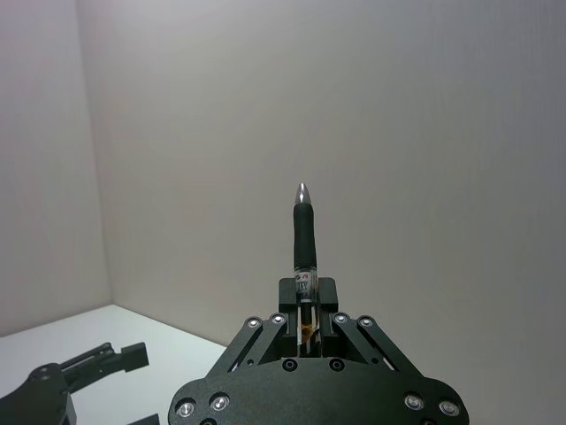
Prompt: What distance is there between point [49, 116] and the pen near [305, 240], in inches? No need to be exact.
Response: approx 33in

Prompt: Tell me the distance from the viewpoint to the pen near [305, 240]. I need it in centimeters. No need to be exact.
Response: About 18cm from the camera.

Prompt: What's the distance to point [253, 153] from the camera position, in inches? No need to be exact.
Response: 19in or so.

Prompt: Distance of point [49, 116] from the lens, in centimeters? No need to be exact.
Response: Estimated at 77cm.

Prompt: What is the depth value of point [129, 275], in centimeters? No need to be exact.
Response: 79cm from the camera.

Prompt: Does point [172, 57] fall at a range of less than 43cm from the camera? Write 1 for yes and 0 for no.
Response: 0

